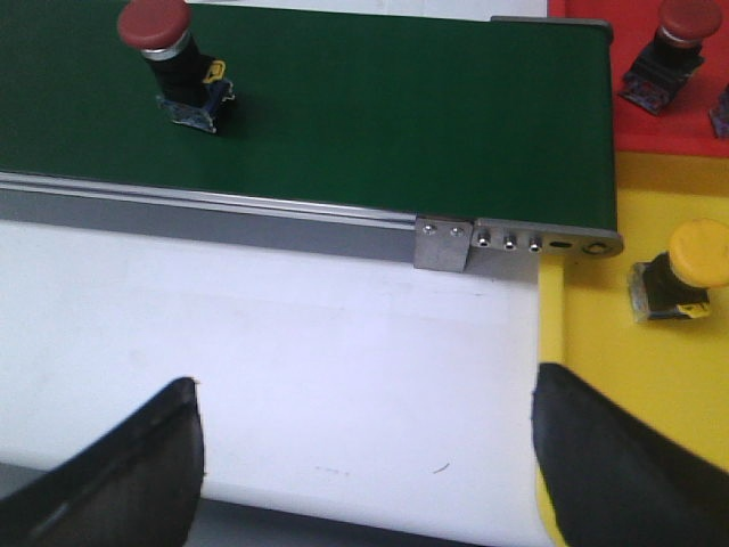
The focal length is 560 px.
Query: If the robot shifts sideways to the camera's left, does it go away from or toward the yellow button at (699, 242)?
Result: away from
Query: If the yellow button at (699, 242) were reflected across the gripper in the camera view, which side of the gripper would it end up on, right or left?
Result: left
